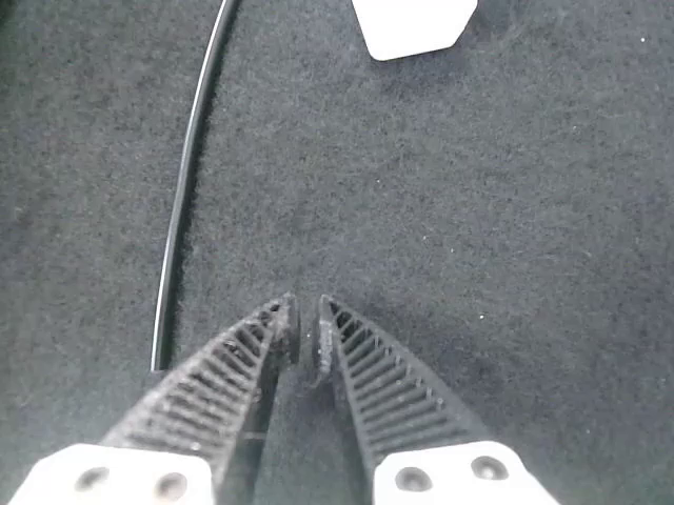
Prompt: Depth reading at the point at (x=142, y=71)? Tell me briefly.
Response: The camera is 15.3 cm from the point at (x=142, y=71).

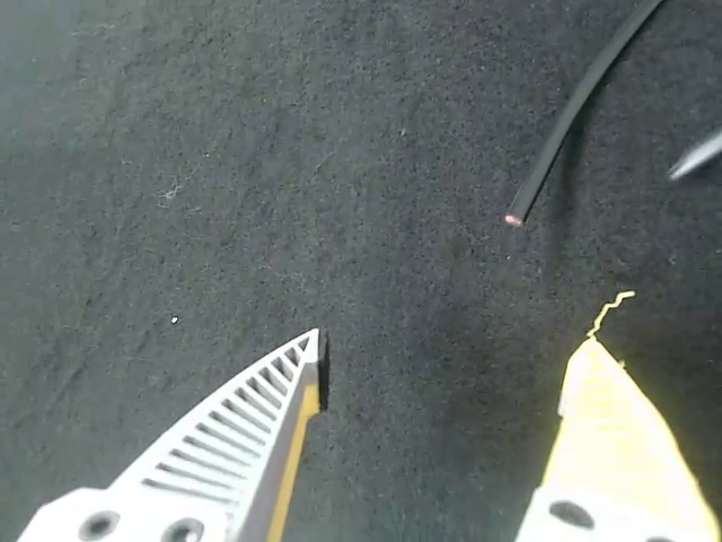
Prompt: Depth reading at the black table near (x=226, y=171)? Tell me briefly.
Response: The camera is 19.5 cm from the black table near (x=226, y=171).

